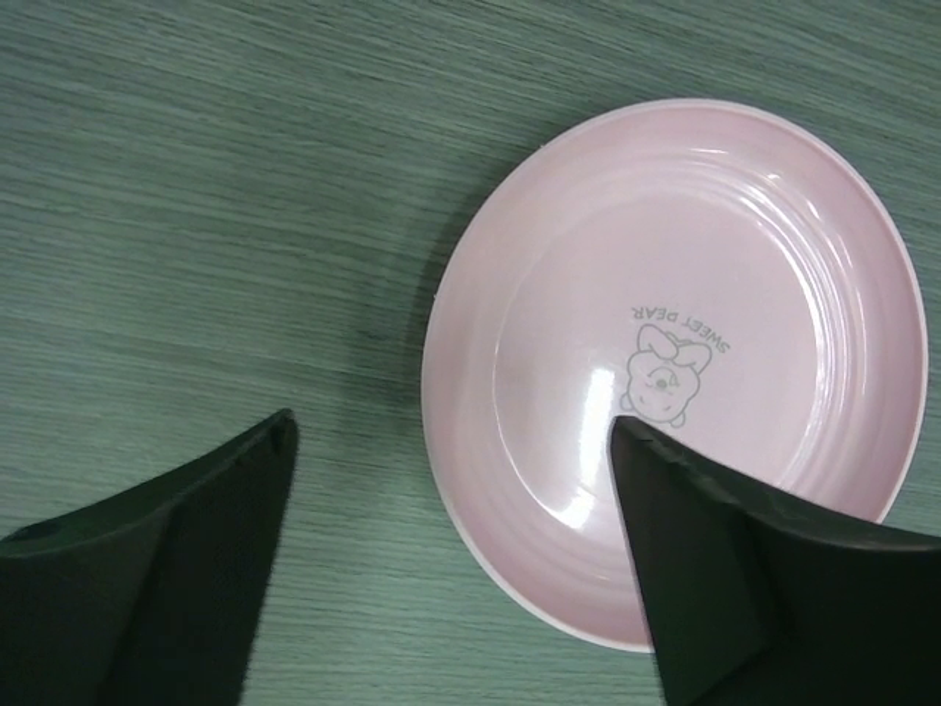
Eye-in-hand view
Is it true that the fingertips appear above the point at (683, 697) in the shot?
yes

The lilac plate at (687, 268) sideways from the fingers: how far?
8.7 cm right

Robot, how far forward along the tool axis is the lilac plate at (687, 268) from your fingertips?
8.5 cm

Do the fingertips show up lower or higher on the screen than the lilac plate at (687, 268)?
lower

